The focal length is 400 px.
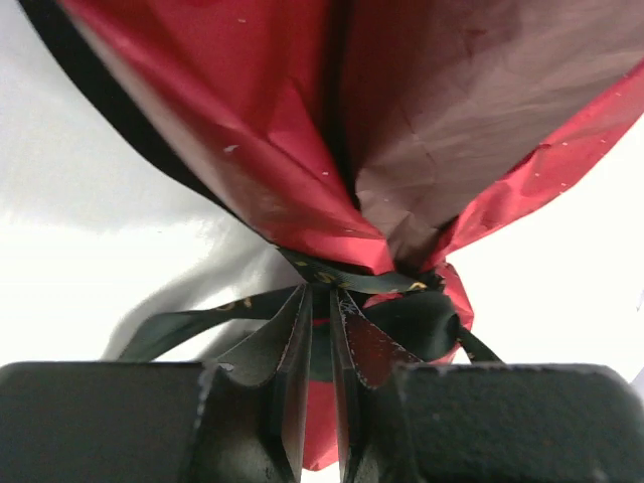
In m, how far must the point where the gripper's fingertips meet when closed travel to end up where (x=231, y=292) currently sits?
0.054

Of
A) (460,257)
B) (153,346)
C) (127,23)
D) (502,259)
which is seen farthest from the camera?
(502,259)

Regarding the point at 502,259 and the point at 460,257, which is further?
the point at 502,259

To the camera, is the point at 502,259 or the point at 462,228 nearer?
the point at 462,228

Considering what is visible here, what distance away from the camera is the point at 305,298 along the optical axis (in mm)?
131

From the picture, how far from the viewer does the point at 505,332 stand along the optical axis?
0.347 meters

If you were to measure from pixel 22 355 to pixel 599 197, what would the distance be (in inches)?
15.30

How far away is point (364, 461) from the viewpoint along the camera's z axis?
0.067 m

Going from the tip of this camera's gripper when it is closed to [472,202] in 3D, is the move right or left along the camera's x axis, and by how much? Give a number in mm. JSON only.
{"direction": "right", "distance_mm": 54}

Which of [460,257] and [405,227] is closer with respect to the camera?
[405,227]

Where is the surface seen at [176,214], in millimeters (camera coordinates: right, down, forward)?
(-55, -13, 157)

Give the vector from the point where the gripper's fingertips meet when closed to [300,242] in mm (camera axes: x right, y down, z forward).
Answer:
(-3, -19, -32)

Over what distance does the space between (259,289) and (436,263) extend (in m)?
0.085

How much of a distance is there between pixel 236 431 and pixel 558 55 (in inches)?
3.82

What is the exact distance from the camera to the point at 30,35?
113mm

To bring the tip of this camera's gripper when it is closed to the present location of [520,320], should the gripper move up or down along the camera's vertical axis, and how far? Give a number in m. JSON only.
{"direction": "down", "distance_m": 0.046}

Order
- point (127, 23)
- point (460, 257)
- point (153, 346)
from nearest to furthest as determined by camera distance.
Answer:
point (127, 23)
point (153, 346)
point (460, 257)

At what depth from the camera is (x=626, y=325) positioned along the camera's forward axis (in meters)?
0.538

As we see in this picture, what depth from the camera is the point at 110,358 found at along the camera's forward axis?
0.176 meters

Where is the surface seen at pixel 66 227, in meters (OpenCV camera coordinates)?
(-0.088, -0.007, 0.142)

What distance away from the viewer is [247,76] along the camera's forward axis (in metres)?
0.098

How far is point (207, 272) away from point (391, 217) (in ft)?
0.282

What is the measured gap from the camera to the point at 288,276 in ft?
0.642

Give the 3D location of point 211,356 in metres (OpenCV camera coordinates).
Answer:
(-0.052, 0.054, 0.201)

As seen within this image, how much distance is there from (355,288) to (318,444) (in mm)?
108

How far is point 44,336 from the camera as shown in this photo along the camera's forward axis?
158 mm
